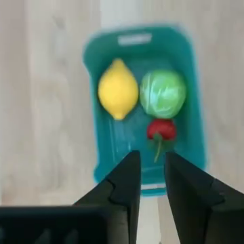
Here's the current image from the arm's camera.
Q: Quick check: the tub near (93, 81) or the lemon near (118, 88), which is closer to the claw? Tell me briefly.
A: closer: the lemon
